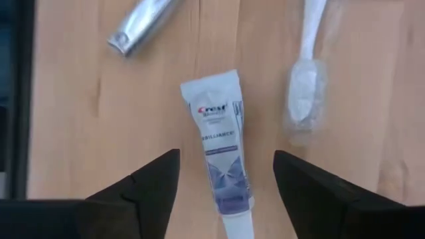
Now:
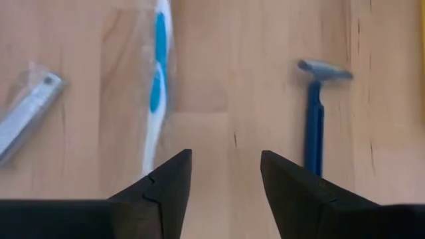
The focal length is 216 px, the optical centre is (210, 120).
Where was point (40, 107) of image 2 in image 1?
out of view
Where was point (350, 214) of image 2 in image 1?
on the gripper
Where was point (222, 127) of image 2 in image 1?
[394, 16]
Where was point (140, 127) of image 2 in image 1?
[285, 13]
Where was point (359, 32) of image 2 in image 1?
out of view
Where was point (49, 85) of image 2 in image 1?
out of view
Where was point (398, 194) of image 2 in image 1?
out of view
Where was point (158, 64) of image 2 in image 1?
out of view
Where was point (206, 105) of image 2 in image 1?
out of view
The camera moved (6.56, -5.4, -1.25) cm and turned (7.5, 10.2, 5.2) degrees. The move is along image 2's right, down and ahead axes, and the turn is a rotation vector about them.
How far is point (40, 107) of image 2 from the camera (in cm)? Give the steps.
In image 1: out of view, so can't triangulate
Estimated depth: about 14.6 cm
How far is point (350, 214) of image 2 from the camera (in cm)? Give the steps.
In image 1: it moves with the camera, so can't triangulate
Estimated depth: about 4.8 cm
